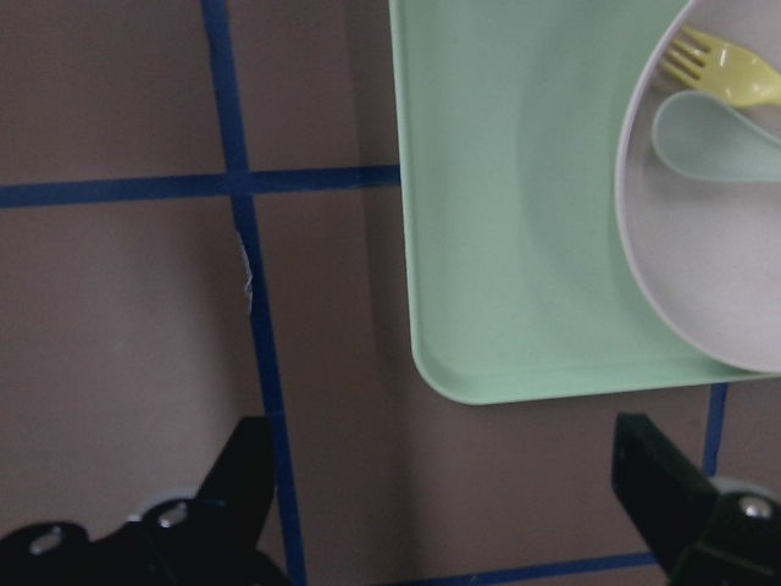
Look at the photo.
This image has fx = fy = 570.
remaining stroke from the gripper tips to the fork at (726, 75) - 12.3 centimeters
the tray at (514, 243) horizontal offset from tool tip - 4.0 centimeters to the right
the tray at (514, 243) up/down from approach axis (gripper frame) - 3.7 centimeters up
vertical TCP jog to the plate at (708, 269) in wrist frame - 2.3 centimeters up
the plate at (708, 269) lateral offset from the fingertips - 14.0 centimeters to the right
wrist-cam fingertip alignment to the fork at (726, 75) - 13.1 centimeters to the right / 11.3 centimeters up
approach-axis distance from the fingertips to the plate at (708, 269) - 13.7 centimeters
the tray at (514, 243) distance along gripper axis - 12.4 centimeters
